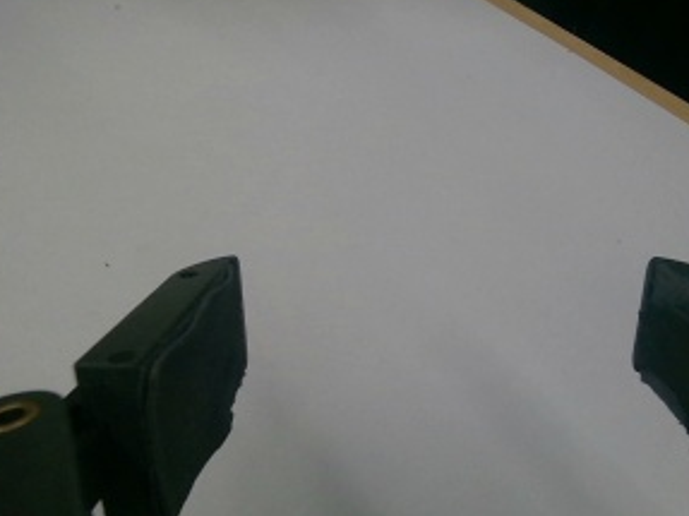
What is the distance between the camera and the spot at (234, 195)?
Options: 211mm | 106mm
211mm
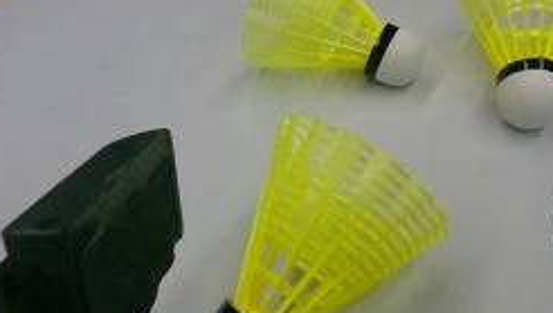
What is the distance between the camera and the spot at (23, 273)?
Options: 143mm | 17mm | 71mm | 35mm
71mm
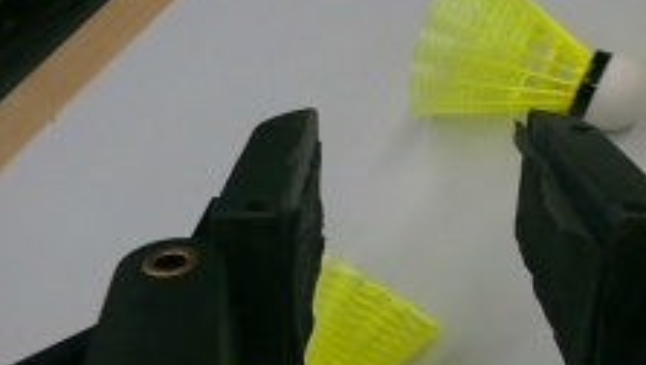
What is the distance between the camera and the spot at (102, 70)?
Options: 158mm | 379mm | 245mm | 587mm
379mm
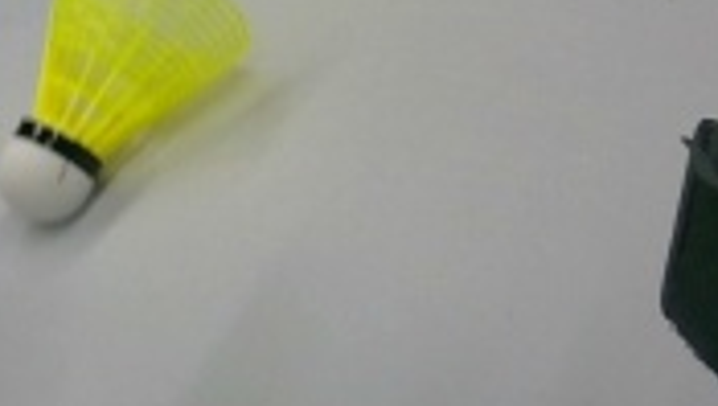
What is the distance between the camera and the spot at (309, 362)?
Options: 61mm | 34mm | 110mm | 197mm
197mm
